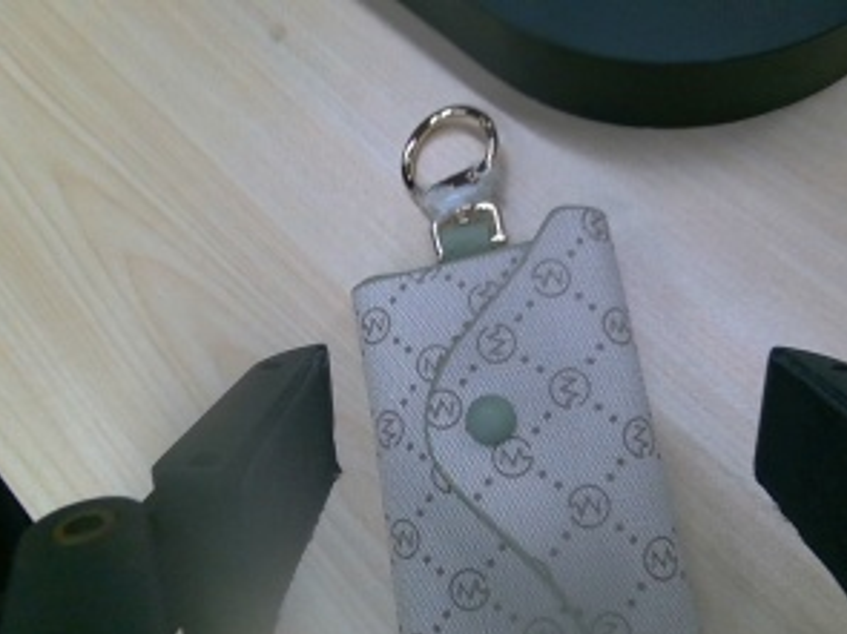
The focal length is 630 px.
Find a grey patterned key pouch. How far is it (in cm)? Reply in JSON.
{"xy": [538, 566], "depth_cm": 12.6}
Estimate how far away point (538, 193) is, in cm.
16.6
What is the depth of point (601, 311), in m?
0.14
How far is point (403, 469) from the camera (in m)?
0.14
